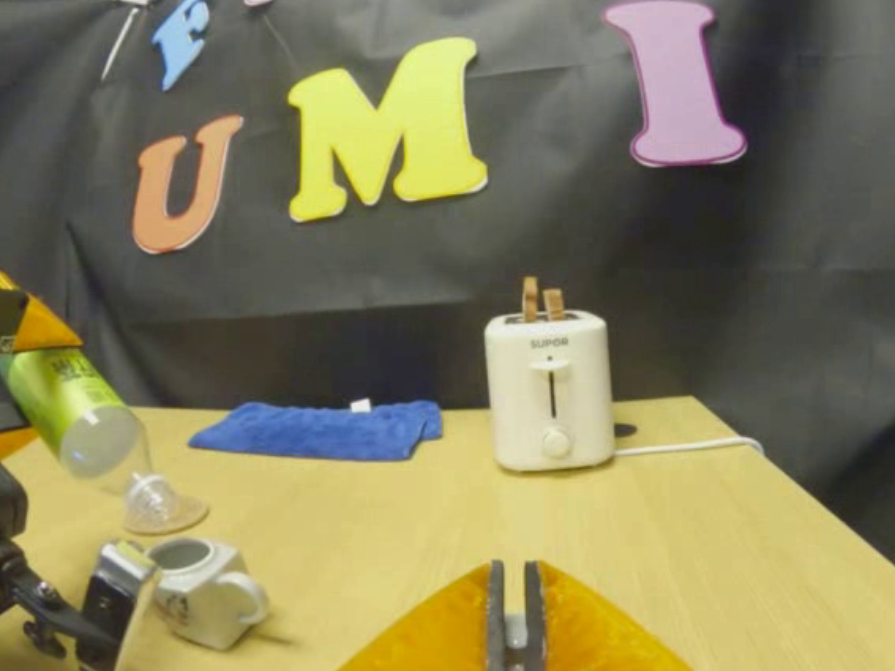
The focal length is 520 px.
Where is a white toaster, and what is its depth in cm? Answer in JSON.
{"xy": [542, 352], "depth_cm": 50.5}
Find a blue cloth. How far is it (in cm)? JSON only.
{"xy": [289, 431], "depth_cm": 67.0}
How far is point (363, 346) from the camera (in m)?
0.84
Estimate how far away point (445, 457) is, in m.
0.60
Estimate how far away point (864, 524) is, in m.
0.69
